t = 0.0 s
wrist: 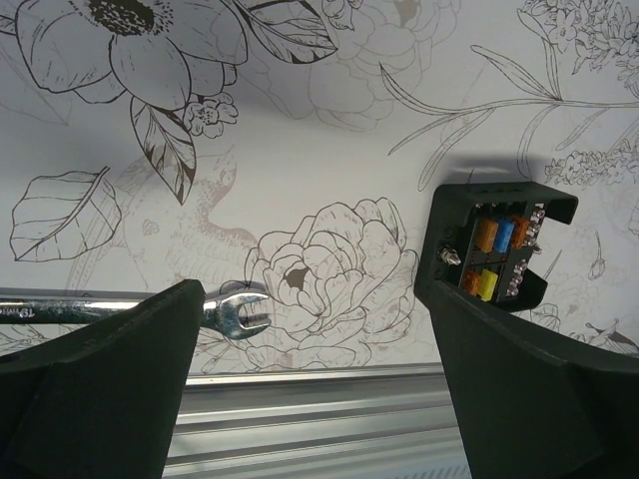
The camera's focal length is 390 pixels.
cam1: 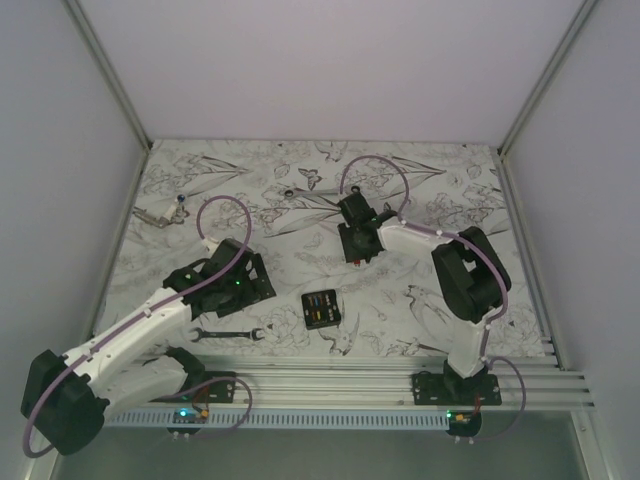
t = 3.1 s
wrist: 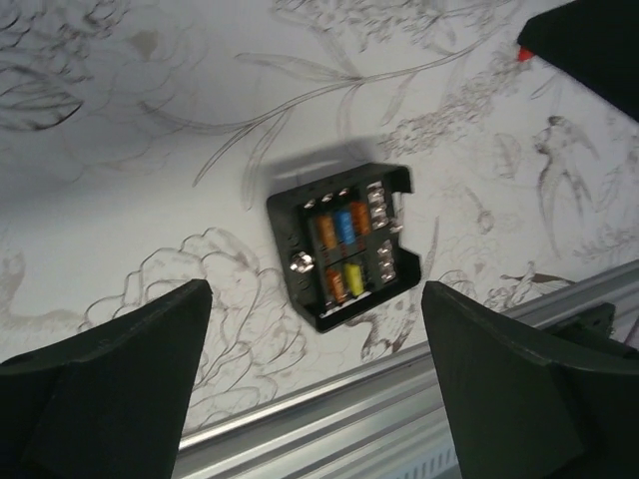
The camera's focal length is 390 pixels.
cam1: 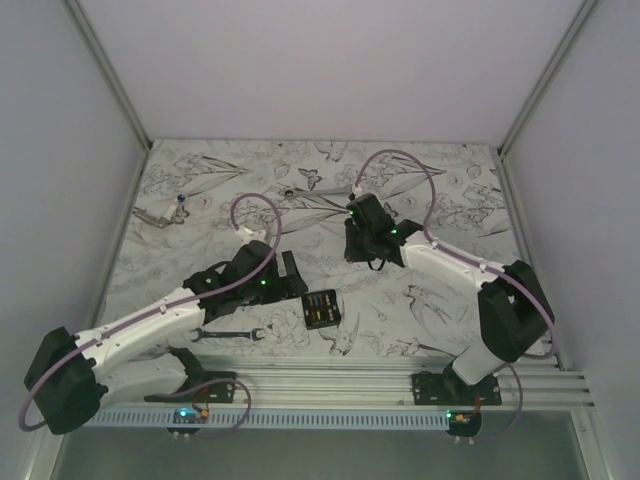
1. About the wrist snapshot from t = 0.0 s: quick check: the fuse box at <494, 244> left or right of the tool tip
right
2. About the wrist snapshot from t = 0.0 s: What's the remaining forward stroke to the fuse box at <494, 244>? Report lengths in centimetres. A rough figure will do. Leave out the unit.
7
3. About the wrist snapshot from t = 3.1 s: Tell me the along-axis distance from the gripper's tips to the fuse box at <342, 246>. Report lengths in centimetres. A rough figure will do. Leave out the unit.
7
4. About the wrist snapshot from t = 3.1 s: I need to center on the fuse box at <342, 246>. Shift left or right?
right
